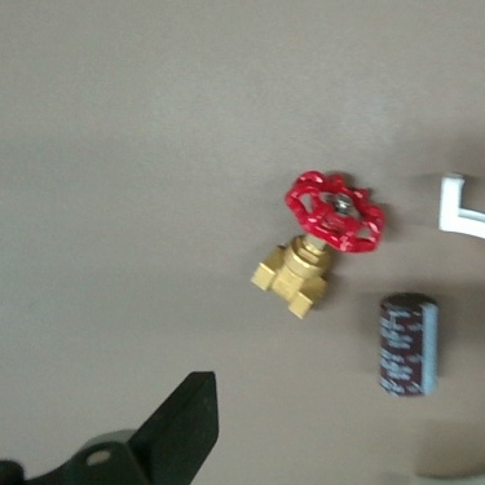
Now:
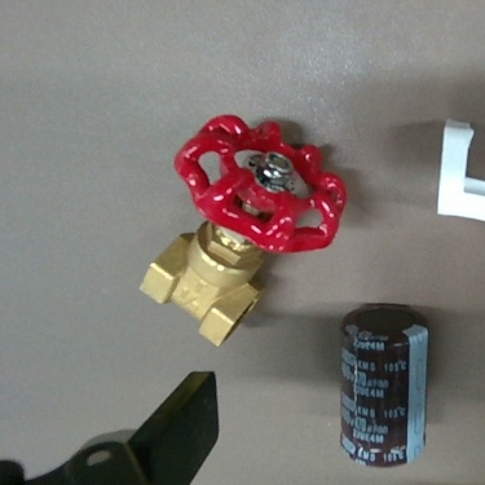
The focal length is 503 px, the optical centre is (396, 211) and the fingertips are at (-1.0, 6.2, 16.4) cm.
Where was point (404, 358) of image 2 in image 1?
[421, 323]
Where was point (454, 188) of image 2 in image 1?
[451, 214]
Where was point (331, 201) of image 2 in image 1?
[375, 223]
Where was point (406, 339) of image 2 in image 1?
[423, 311]
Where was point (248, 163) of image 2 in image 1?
[326, 200]
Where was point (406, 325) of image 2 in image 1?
[422, 302]
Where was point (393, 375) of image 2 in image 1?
[415, 333]
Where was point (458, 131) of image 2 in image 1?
[453, 180]
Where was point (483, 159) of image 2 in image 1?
[471, 197]
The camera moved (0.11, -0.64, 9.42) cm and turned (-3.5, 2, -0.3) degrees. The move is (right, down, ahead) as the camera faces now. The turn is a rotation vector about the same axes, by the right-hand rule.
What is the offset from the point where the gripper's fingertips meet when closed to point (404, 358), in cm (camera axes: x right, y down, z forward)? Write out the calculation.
In image 1: (421, 323)
Lens distortion: small
Without the rotation = (421, 323) rotated by (3.5, -2, 0.3) degrees = (403, 291)
Parallax in y = 291 - 358 = -67 px
Pixels from centre = 291 - 211 = 80 px
Depth = (focal length × move down - pixels from centre × move ahead) / parallax = (503 × (-0.64) - 80 × 9.42) / (-67) = (-321.92 - 753.6) / (-67) = -1075.52 / (-67) = 16.1 cm
Right of the camera = (x - centre x) × depth / focal length = (404 - 396) × 16.1 / 503 = 0.3 cm
Down from the camera = (y - centre y) × depth / focal length = (358 - 211) × 16.1 / 503 = 4.7 cm
From the fingertips = (right, down, depth) - fingertips = (0.3, 4.7, 16.1) - (-1.0, 6.2, 16.4) = (1.3, -1.5, -0.3) cm
Between the fingers? maybe
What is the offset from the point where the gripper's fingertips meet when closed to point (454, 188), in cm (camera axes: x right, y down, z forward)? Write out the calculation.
In image 1: (451, 214)
Lens distortion: small
Without the rotation = (451, 214) rotated by (3.5, -2, 0.3) degrees = (433, 184)
Parallax in x = 433 - 454 = -21 px
Pixels from centre = 433 - 396 = 37 px
Depth = (focal length × move right - pixels from centre × move ahead) / parallax = (503 × 0.11 - 37 × 9.42) / (-21) = (55.33 - 348.54) / (-21) = -293.21 / (-21) = 14.0 cm
Right of the camera = (x - centre x) × depth / focal length = (454 - 396) × 14.0 / 503 = 1.6 cm
Down from the camera = (y - centre y) × depth / focal length = (188 - 211) × 14.0 / 503 = -0.6 cm
From the fingertips = (right, down, depth) - fingertips = (1.6, -0.6, 14.0) - (-1.0, 6.2, 16.4) = (2.6, -6.8, -2.4) cm
Between the fingers? no
